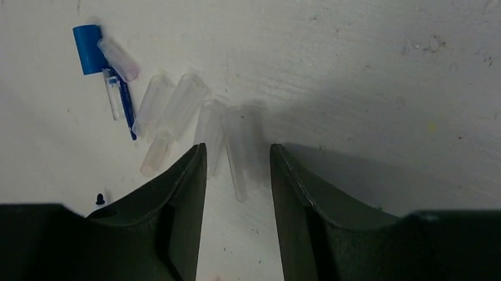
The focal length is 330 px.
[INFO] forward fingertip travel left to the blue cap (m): 0.078
